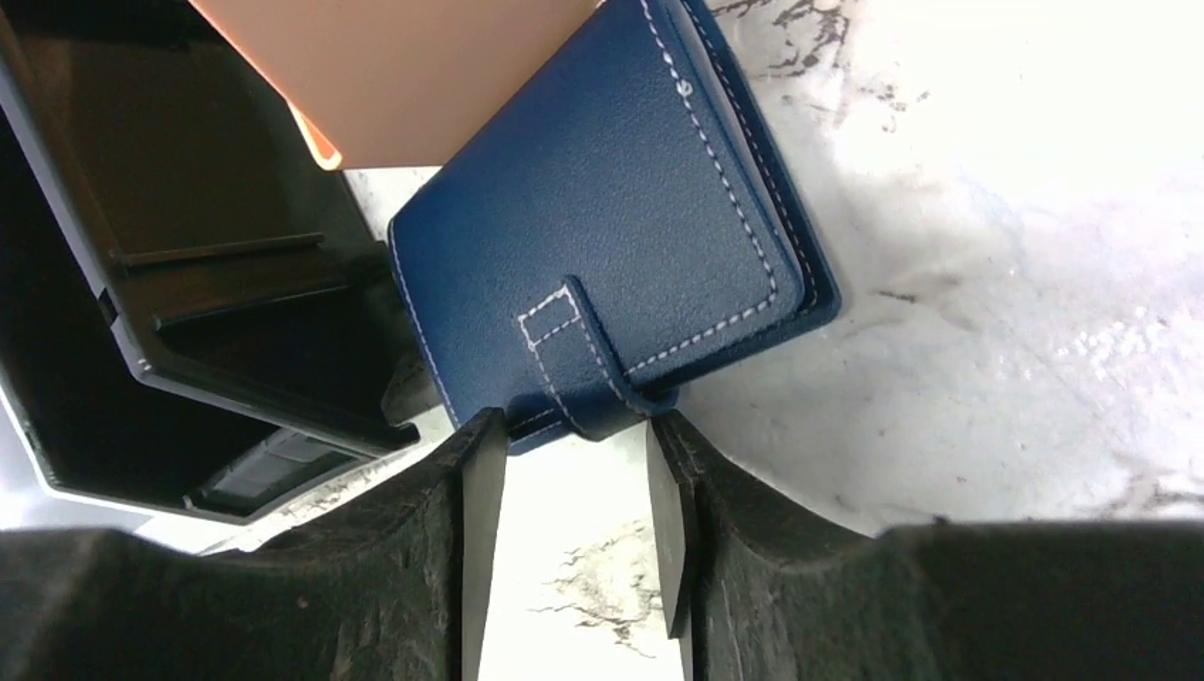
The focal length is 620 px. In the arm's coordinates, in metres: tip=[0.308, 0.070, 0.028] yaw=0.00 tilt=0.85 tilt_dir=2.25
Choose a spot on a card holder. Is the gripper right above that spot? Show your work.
Card holder: at (597, 270)
Spot straight below the gripper: (578, 420)
Gap right in the image ≈ 0.012 m
Gap up in the image ≈ 0.038 m
Image right, in the arm's axes = (cos(yaw), sin(yaw)) = (cos(0.00), sin(0.00)) = (1.000, 0.000)
Image up, in the arm's axes = (-sin(yaw), cos(yaw)) = (0.000, 1.000)
Move = gap right × image right + gap up × image up = 0.012 × (1.000, 0.000) + 0.038 × (0.000, 1.000) = (0.012, 0.038) m
Goal = tip + move = (0.308, 0.070) + (0.012, 0.038) = (0.320, 0.108) m
Length of the move = √(0.012² + 0.038²) = 0.040 m
Lined up (within 0.02 m)? 0.040 ≥ 0.02, so no
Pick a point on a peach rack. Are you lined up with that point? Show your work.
Peach rack: at (384, 71)
Spot straight below the gripper: (578, 420)
Gap right in the image ≈ -0.013 m
Gap up in the image ≈ 0.074 m
Image right, in the arm's axes = (cos(yaw), sin(yaw)) = (cos(0.00), sin(0.00)) = (1.000, 0.000)
Image up, in the arm's axes = (-sin(yaw), cos(yaw)) = (0.000, 1.000)
Move = gap right × image right + gap up × image up = -0.013 × (1.000, 0.000) + 0.074 × (0.000, 1.000) = (-0.013, 0.074) m
Goal = tip + move = (0.308, 0.070) + (-0.013, 0.074) = (0.295, 0.144) m
Length of the move = √((-0.013)² + 0.074²) = 0.075 m
Lined up (within 0.02 m)? 0.075 ≥ 0.02, so no
